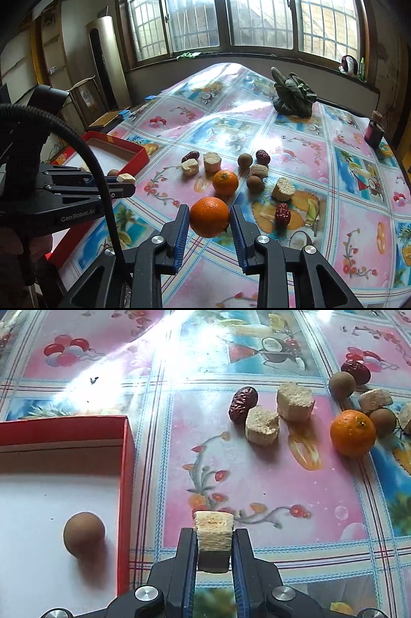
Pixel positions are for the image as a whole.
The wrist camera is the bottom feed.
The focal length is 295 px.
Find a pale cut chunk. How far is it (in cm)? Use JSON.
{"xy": [213, 534], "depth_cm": 11.2}
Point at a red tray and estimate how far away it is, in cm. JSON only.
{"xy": [125, 491], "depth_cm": 15.7}
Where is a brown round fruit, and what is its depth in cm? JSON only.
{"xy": [84, 533], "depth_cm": 14.2}
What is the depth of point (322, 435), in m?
0.207
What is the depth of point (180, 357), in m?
0.251
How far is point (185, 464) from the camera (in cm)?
19.3
